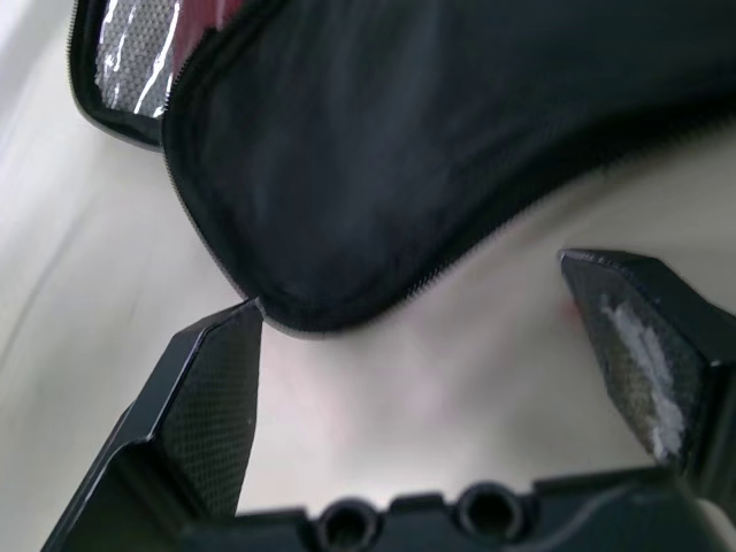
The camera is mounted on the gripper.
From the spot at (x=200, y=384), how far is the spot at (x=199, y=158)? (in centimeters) approximately 11.0 cm
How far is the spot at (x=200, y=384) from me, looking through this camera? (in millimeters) approximately 71 mm
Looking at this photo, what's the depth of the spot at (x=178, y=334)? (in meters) approximately 0.078 m
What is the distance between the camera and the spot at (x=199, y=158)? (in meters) approximately 0.159 m
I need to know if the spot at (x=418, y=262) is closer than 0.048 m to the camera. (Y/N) N
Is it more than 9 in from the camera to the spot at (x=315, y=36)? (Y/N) N
